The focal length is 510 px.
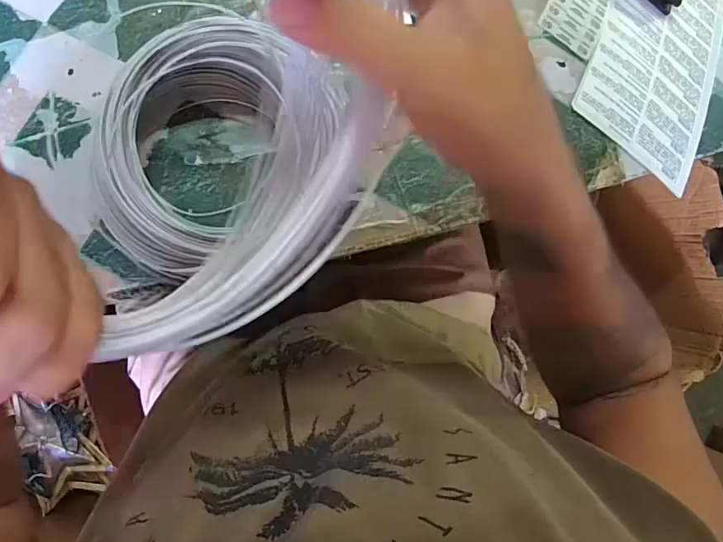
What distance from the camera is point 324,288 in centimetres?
57.3

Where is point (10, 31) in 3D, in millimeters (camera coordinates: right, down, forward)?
(-331, -222, 355)

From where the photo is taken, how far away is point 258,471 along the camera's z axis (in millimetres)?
273

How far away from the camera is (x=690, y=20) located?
457mm

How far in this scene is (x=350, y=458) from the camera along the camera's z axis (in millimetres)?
268

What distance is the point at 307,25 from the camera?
0.152m

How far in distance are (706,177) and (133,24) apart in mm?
936

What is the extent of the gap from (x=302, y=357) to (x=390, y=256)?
8.34 inches

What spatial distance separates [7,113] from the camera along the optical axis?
363mm

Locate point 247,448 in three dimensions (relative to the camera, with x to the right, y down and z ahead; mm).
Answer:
(-68, 114, 301)

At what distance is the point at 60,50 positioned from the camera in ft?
1.201

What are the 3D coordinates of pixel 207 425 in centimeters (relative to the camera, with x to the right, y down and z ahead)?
(-10.3, 11.0, 33.0)

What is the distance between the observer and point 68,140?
14.79 inches

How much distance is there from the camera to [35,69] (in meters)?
0.364
